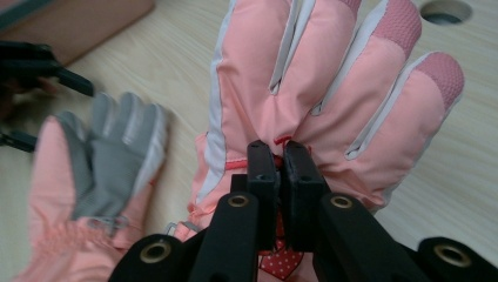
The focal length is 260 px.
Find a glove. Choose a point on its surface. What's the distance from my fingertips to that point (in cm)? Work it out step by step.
Where the fingertips would meet: at (268, 155), depth ~ 11.2 cm
Glove: at (98, 165), depth ~ 22.8 cm
Ahead = object depth - fingertip depth = 22.8 - 11.2 = 11.6 cm
Right of the fingertips ~ -14.4 cm
Down from the fingertips ~ 1.5 cm
Straight-line distance = sqrt(ahead**2 + right**2 + down**2) = sqrt(11.6**2 + (-14.4)**2 + 1.5**2) = 18.6 cm
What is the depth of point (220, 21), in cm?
35.0
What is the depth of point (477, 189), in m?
0.182
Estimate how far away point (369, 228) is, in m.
0.057
